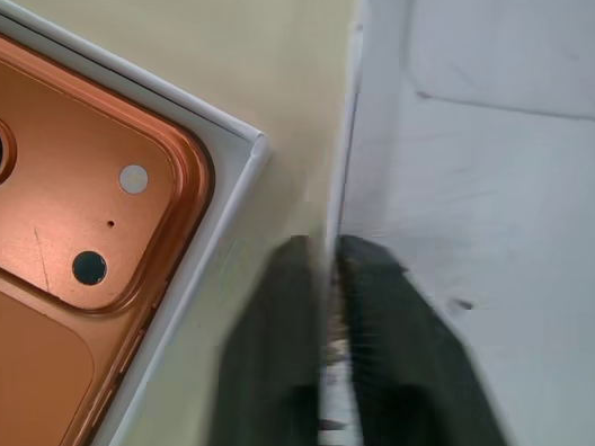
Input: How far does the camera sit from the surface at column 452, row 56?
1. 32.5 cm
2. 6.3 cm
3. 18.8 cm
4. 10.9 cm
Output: 4
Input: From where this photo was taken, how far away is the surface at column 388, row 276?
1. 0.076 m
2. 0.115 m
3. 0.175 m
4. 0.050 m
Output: 1
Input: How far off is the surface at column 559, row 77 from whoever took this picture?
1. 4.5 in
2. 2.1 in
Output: 1
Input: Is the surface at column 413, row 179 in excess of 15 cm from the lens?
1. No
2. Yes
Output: 1
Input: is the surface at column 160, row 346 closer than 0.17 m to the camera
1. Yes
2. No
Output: 1
